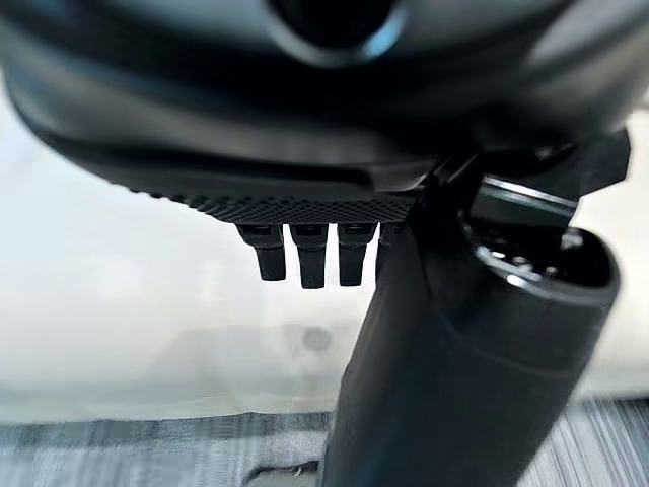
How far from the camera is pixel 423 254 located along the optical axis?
6.8 cm

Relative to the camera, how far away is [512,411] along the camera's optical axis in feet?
0.213

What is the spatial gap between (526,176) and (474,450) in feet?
0.206

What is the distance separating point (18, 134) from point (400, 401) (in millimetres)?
366

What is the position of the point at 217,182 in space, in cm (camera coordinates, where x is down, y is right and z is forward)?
(-1.6, -2.6, 6.6)

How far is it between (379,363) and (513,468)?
0.040 m

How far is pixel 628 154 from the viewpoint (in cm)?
6.2

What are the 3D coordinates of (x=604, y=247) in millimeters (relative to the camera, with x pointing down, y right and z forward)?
(-2, 52, 60)

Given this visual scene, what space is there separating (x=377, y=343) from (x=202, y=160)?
2.41 inches

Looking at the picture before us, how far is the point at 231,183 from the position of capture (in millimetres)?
67

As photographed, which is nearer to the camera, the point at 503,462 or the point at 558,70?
the point at 558,70

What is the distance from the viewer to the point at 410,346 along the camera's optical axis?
0.072m

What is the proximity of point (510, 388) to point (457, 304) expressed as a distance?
20 mm

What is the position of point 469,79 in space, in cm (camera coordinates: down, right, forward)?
(-2.7, 2.0, 4.7)

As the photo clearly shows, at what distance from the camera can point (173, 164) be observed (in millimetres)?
61

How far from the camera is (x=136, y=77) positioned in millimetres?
47

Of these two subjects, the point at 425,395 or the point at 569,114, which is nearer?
the point at 569,114

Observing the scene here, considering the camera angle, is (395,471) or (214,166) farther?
(395,471)

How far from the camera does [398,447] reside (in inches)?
3.23

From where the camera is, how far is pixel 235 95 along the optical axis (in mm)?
49

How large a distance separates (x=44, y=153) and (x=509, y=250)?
0.345 m
